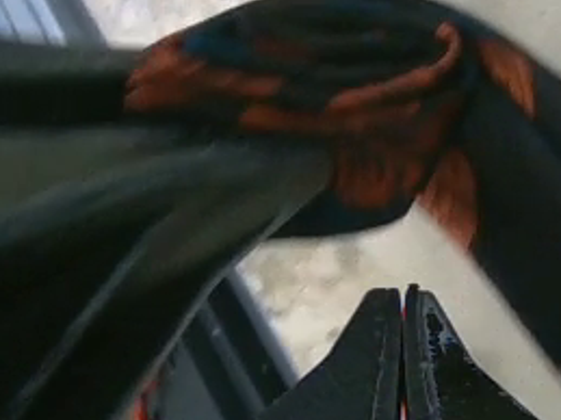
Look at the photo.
Query: is the camera less than 0.5 m away from the point at 332,306
Return a boolean.
Result: True
Query: How far from the camera would you say the point at 289,46 is (meters)?
Result: Its depth is about 0.139 m.
Query: How far away does the point at 475,122 sit from the point where this was shot (meters)?
Result: I'd estimate 0.156 m.
Query: Distance of the point at 96,340 from the lens (meters)?
Result: Somewhere near 0.129 m.
Query: Tell me how far it is between the point at 475,122 and the point at 289,46. In meters, please.
Result: I get 0.040 m.
Query: From where this photo was taken, how far away is the point at 235,306 (meters)?
Result: I'd say 0.292 m.
Query: What distance separates the point at 403,174 from the camera (meters)?
Result: It's 0.155 m away.
Query: Find the distance between the point at 174,63 and the camera. In meters, please.
Result: About 0.131 m from the camera.
